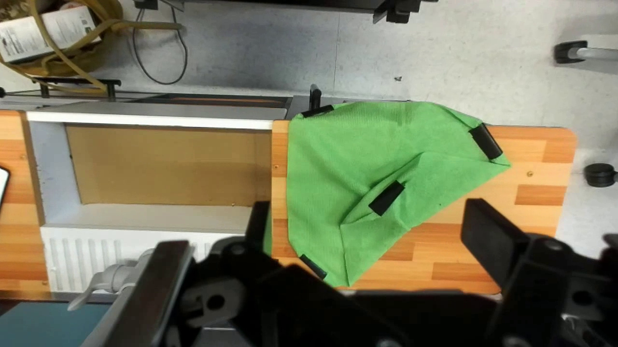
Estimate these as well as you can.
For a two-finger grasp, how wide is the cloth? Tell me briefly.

roughly 271 mm

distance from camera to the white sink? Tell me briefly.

Roughly 507 mm.

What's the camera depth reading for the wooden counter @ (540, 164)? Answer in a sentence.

The camera is 480 mm from the wooden counter.

